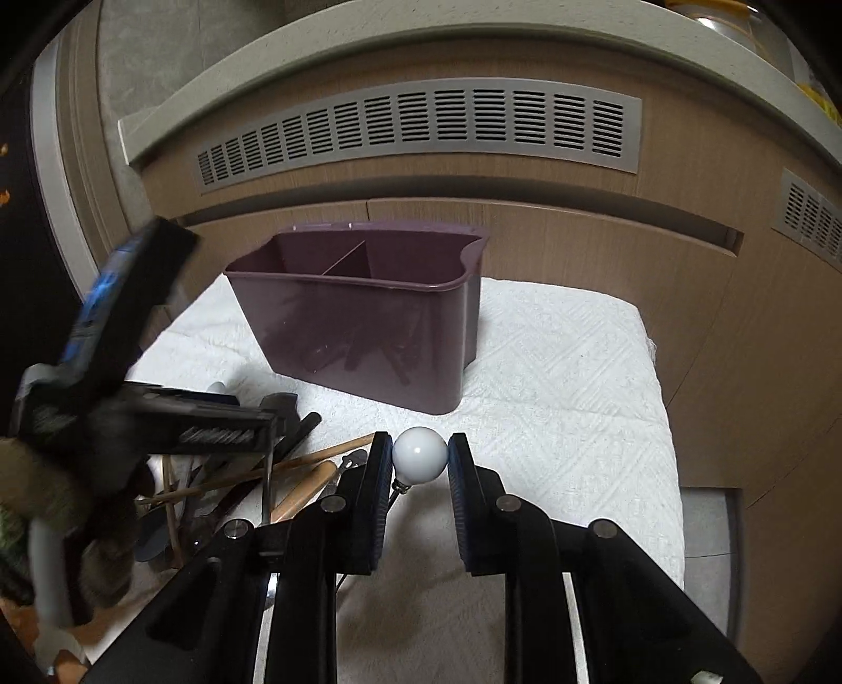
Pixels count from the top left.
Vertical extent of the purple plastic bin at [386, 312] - 0.10 m
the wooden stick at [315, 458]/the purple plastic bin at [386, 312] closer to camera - the purple plastic bin
